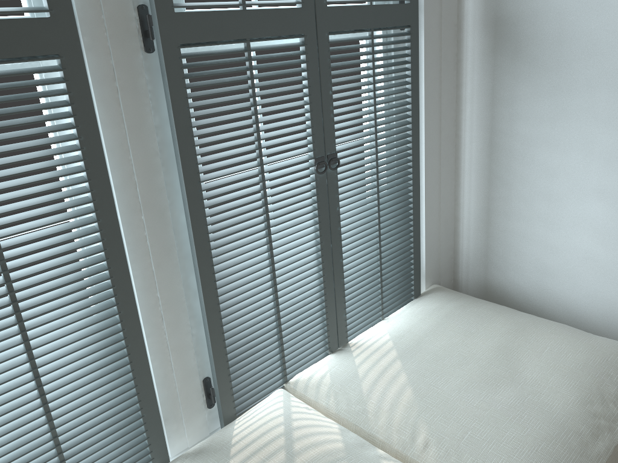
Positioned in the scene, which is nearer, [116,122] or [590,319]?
[116,122]

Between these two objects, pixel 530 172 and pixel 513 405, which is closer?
pixel 513 405

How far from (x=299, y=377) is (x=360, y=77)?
2.79ft

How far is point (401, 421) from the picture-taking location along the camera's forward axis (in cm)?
129

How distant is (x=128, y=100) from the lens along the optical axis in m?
1.08

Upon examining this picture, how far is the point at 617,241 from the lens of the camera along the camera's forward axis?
160cm

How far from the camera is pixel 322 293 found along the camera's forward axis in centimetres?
154

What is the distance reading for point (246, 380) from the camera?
4.54 ft

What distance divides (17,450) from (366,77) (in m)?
1.19

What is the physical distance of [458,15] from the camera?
1.75 metres

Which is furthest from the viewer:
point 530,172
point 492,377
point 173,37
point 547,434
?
point 530,172

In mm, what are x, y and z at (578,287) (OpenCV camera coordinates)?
(871, 182, 1730)

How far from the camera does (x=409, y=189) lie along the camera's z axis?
1.75 meters

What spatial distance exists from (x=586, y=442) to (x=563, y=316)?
69 cm

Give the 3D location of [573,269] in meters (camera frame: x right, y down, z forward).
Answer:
(0.85, 0.12, 1.72)

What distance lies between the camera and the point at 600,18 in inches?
57.5

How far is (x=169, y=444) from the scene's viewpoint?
133 cm

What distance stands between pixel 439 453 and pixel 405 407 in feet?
0.50

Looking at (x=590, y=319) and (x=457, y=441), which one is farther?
(x=590, y=319)

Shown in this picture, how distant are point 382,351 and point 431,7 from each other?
1.06 m

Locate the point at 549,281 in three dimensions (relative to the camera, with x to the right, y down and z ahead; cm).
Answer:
(81, 17, 180)

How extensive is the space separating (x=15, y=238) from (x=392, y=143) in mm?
1085

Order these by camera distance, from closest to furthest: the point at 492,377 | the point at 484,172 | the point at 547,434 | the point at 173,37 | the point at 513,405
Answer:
1. the point at 173,37
2. the point at 547,434
3. the point at 513,405
4. the point at 492,377
5. the point at 484,172
